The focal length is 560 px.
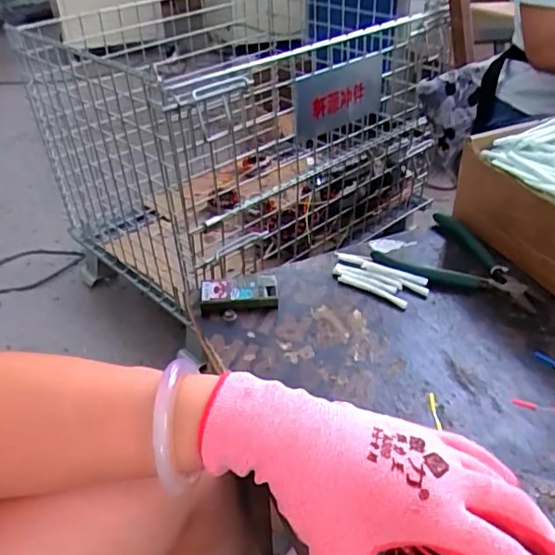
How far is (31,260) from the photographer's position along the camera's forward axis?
1589 mm

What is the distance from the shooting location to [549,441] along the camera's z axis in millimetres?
374

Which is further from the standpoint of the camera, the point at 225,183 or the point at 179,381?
the point at 225,183

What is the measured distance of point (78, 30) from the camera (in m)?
1.468

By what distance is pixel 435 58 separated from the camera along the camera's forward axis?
4.082 feet

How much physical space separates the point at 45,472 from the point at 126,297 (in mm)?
1239

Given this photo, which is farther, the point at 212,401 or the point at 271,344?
the point at 271,344

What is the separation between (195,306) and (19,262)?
129.1 cm

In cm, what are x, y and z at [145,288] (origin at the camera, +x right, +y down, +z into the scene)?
(-30.2, 2.4, 127.3)

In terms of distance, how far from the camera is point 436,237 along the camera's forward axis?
0.562m

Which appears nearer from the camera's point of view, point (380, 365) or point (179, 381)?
point (179, 381)

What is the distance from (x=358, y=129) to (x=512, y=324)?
0.828 m

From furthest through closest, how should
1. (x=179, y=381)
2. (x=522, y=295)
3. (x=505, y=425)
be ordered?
(x=522, y=295)
(x=505, y=425)
(x=179, y=381)

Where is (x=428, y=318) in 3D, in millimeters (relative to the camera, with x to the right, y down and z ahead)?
(128, 35, 472)

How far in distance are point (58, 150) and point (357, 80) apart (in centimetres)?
73.3

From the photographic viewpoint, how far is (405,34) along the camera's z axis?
116.9 cm

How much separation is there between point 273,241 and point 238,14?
0.783 meters

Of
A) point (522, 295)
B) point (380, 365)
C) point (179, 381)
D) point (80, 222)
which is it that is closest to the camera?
point (179, 381)

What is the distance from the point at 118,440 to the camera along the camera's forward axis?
0.282 meters

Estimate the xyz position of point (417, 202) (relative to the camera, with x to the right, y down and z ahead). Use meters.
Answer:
(0.381, -0.204, 1.520)

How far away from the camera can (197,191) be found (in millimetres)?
1680

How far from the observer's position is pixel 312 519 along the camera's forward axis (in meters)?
0.257

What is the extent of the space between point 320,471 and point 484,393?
20.3 centimetres
